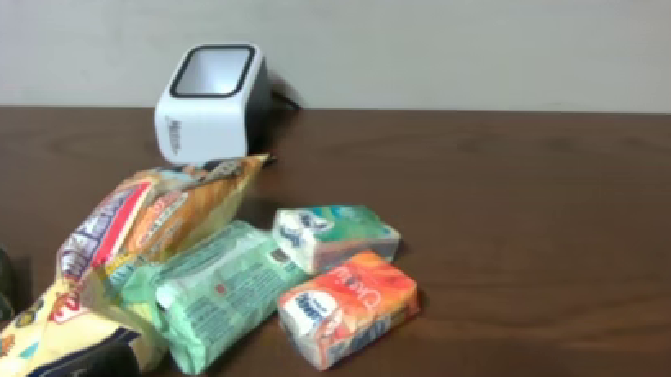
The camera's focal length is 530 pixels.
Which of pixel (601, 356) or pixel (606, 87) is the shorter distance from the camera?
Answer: The closer one is pixel (601, 356).
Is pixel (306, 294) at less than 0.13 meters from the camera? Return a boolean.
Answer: false
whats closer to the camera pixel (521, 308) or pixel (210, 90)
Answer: The closer one is pixel (521, 308).
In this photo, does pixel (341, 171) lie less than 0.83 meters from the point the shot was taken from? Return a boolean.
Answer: true
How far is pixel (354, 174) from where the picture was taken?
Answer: About 0.490 meters.
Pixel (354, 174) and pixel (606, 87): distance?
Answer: The distance is about 0.302 meters.
